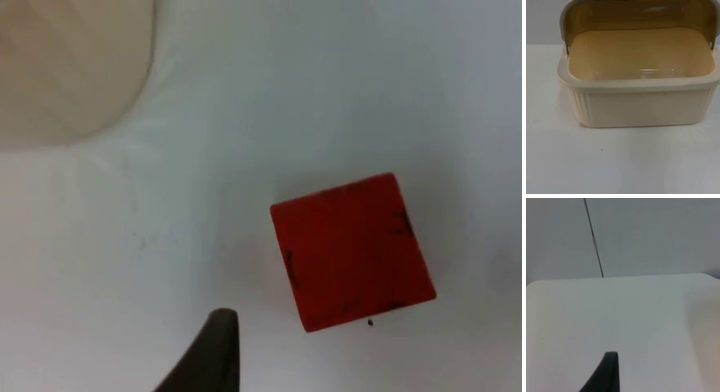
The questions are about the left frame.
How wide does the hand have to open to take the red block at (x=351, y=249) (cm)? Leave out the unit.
4.9
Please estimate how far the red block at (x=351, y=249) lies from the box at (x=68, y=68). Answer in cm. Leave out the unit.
12.7
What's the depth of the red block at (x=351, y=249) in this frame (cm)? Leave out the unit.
18.3
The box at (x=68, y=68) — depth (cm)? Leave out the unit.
19.2
